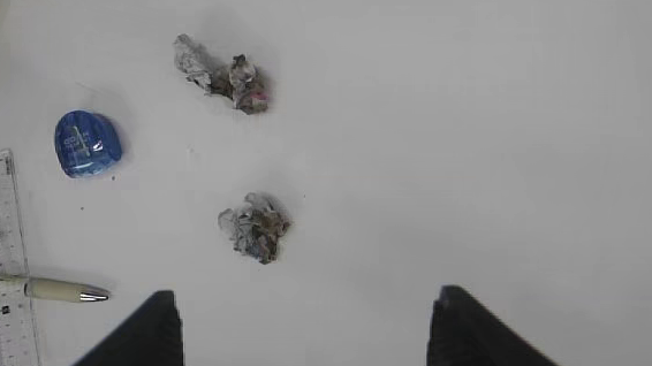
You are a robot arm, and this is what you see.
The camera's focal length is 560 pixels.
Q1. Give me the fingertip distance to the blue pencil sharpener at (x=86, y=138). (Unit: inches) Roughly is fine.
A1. 11 inches

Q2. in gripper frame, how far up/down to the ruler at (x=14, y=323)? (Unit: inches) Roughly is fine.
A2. 7 inches down

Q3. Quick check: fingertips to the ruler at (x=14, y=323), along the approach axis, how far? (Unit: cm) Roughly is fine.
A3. 21 centimeters

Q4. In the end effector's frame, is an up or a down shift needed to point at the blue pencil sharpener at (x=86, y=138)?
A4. Down

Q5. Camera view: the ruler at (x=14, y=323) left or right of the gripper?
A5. Left

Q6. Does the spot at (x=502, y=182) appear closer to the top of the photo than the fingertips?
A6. Yes

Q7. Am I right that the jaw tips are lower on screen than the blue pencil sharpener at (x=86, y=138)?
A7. Yes

